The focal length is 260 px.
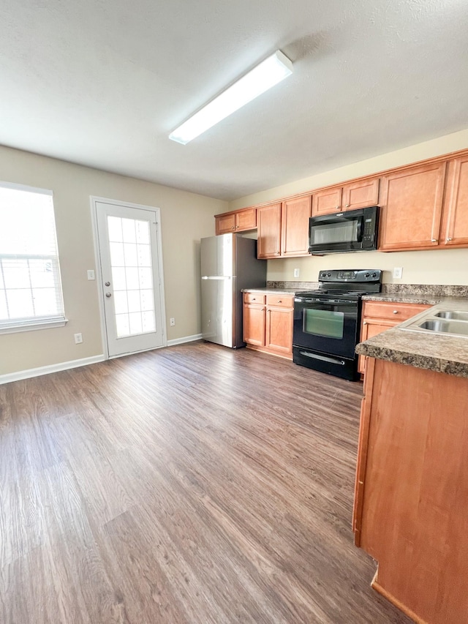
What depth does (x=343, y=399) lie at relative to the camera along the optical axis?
236 cm

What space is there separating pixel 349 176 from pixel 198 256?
2.50m

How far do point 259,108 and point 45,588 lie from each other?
2.95 metres

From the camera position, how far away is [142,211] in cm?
367

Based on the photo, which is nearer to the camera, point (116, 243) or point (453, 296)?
point (453, 296)

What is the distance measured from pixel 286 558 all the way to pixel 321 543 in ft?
0.57

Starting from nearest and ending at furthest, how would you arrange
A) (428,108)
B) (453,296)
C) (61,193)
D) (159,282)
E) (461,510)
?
(461,510), (428,108), (453,296), (61,193), (159,282)

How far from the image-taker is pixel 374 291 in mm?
2963

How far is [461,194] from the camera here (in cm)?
224

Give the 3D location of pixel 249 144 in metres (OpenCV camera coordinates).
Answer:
(0.16, -1.68, 2.57)

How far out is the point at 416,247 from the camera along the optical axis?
8.28ft

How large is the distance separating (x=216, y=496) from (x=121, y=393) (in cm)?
156

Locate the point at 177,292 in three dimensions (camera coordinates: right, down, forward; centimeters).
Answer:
(-93, -32, 420)

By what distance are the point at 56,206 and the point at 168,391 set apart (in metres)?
2.49

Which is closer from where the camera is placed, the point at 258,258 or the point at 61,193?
the point at 61,193

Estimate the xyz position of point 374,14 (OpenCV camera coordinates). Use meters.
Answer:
(0.71, -1.50, 1.29)

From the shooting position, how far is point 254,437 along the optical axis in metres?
1.84

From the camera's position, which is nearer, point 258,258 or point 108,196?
point 108,196

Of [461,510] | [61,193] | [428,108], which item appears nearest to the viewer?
[461,510]

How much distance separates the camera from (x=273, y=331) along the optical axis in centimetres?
355

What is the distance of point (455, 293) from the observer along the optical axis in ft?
8.30

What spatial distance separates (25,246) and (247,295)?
273cm

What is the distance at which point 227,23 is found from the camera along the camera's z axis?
1.34 m
